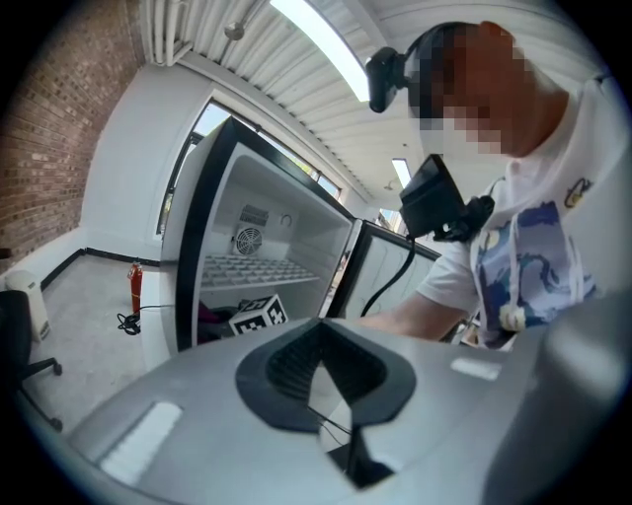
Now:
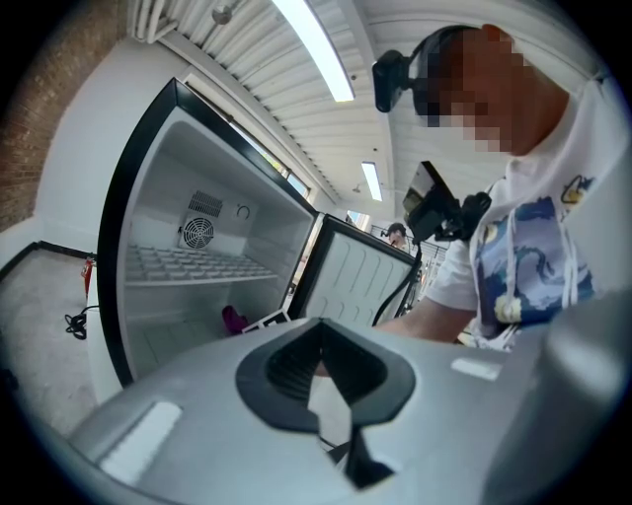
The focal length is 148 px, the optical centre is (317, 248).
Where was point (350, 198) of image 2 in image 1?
[382, 196]
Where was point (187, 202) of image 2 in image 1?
[238, 215]
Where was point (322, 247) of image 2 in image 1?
[360, 250]
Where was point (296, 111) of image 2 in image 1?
[321, 114]
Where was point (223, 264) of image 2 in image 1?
[273, 268]
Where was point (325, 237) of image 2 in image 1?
[363, 241]
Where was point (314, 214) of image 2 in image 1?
[352, 220]
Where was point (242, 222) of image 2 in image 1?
[285, 229]
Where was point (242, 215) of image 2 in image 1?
[285, 223]
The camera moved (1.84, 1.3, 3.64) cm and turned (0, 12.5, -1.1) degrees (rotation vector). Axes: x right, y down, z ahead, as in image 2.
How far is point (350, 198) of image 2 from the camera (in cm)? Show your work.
Same point in image 1: (382, 196)
Lens distortion: small
With the camera's turn undone = (382, 196) rotated by (0, -12.5, 1.1) degrees = (347, 200)
Disparity in x = 347 - 350 = -3 px, too small to triangulate
Depth ≈ 405.3 cm
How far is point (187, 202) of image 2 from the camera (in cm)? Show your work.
Same point in image 1: (238, 215)
Lens distortion: too large to triangulate
Depth ≈ 26.4 cm
